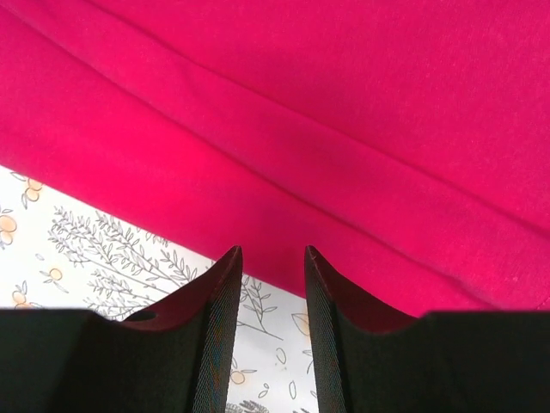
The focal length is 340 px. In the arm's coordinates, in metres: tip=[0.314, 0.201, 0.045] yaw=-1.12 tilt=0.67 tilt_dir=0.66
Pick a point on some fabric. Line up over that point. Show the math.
Fabric: at (373, 131)
Going straight down, the gripper lands at: (282, 234)
Gap right in the picture ~ 0.043 m
Gap up in the picture ~ 0.052 m
Picture right, in the arm's axes = (cos(yaw), sin(yaw)) = (cos(-1.12), sin(-1.12)) = (0.436, -0.900)
Picture up, in the arm's axes = (-sin(yaw), cos(yaw)) = (0.900, 0.436)
Move = gap right * picture right + gap up * picture up = 0.043 * (0.436, -0.900) + 0.052 * (0.900, 0.436) = (0.066, -0.016) m
Target = tip + move = (0.314, 0.201) + (0.066, -0.016) = (0.380, 0.185) m
Length of the move = sqrt(0.066**2 + (-0.016)**2) = 0.068 m
Lined up before the move (within 0.02 m)? 0.068 >= 0.02, so no
